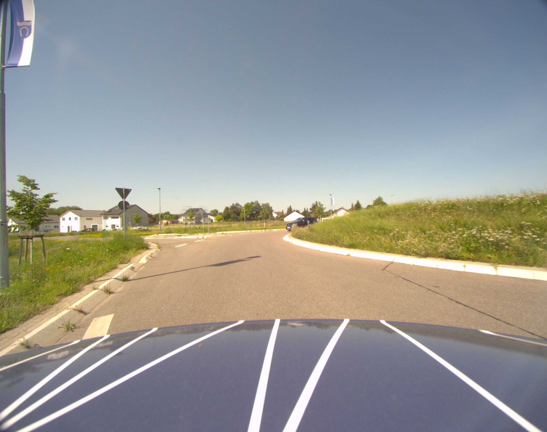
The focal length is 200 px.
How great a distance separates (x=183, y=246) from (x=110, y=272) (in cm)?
706

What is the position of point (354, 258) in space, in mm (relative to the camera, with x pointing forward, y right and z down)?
(6883, 2785, 1445)

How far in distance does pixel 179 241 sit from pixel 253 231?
11423mm

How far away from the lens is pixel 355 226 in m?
9.86

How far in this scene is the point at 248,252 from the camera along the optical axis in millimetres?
9437

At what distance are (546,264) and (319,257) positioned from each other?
5487mm

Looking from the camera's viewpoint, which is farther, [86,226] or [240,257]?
[86,226]

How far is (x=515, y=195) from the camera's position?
1033 centimetres

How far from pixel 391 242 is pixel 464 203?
4.66 metres

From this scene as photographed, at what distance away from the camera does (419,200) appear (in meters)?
12.6

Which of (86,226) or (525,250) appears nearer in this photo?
(525,250)

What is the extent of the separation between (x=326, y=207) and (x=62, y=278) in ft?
118

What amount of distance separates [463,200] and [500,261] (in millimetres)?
5827

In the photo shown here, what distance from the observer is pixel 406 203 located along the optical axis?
41.1ft

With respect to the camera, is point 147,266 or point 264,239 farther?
point 264,239

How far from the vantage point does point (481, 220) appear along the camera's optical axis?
809 cm

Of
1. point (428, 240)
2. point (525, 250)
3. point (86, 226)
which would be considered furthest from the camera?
point (86, 226)

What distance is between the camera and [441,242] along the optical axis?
603cm

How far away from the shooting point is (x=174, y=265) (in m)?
7.54

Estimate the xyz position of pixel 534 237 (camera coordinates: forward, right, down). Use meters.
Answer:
(5.25, 6.95, 0.56)

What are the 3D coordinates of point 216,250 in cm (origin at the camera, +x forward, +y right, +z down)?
(1091, -301, 182)

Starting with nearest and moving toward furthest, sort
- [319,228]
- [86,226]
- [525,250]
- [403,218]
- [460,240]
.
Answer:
[525,250]
[460,240]
[403,218]
[319,228]
[86,226]

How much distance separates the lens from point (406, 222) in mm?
9058
